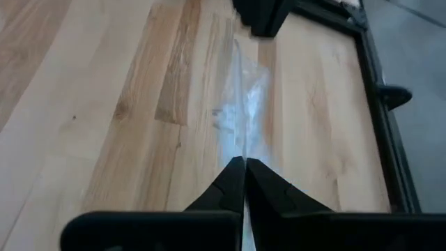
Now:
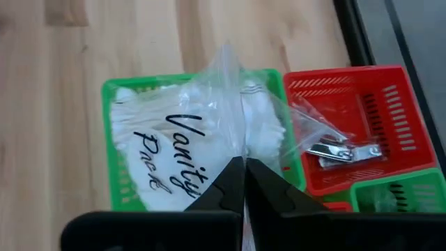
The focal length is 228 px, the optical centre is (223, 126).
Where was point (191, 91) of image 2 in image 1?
hidden
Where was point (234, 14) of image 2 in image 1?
[300, 142]
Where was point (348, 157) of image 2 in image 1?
out of view
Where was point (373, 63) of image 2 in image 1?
hidden
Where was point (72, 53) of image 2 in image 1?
[168, 147]
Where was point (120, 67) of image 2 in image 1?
[203, 169]
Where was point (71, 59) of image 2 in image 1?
[166, 152]
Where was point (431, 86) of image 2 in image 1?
hidden
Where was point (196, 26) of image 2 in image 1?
[269, 146]
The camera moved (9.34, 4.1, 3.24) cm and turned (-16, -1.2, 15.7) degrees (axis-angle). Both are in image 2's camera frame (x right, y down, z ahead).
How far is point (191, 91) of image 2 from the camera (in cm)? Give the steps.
Same point in image 1: hidden, so can't triangulate
Estimated depth: about 16.1 cm
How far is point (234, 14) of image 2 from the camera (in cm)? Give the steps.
Same point in image 1: (300, 142)
Lens distortion: small
Without the rotation = (300, 142) rotated by (16, 1.2, -15.7) degrees = (301, 55)
Shift in x = 301 - 234 = 67 px
Pixels from centre = 301 - 223 = 78 px
Depth = (focal length * move right - pixels from centre * move ahead) / shift = (228 * 9.34 - 78 * 3.24) / 67 = (2129.52 - 252.72) / 67 = 1876.8 / 67 = 28.0 cm
